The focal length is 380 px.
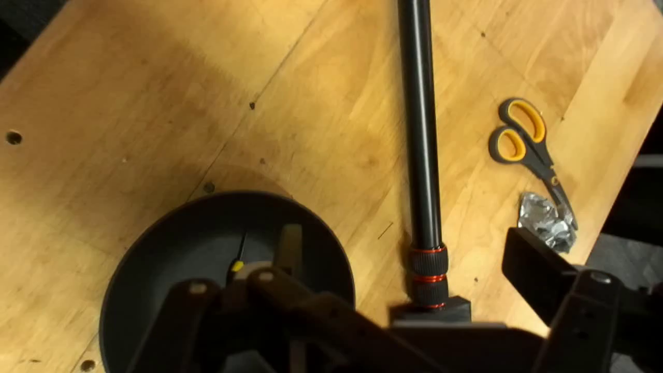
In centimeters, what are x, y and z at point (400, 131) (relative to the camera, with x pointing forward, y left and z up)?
(37.6, -6.7, 5.7)

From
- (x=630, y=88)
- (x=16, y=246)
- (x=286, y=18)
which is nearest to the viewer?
(x=16, y=246)

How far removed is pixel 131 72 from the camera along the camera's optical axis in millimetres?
285

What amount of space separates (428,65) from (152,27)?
225 millimetres

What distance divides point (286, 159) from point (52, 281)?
0.195 m

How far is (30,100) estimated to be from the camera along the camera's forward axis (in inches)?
10.37

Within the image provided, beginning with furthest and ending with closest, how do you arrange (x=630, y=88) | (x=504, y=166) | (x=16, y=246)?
(x=630, y=88)
(x=504, y=166)
(x=16, y=246)

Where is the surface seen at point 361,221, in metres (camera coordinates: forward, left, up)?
(0.366, -0.027, -0.032)

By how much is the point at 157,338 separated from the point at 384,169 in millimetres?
303

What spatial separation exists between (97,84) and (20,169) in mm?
79

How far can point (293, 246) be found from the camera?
0.445 ft

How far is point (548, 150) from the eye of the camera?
45.5 cm

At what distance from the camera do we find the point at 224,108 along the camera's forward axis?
12.28 inches

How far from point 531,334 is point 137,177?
284 mm

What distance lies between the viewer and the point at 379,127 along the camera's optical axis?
14.44 inches

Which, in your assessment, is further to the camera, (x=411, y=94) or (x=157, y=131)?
(x=411, y=94)

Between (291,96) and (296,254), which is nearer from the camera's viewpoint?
(296,254)

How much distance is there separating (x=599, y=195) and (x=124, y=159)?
21.55 inches

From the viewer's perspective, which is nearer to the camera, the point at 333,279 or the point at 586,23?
the point at 333,279

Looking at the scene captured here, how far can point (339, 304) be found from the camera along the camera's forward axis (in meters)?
0.095

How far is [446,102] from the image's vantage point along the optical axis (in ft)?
1.295

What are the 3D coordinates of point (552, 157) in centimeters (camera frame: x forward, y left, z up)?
(45.9, -26.5, 3.7)

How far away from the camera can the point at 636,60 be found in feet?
1.678
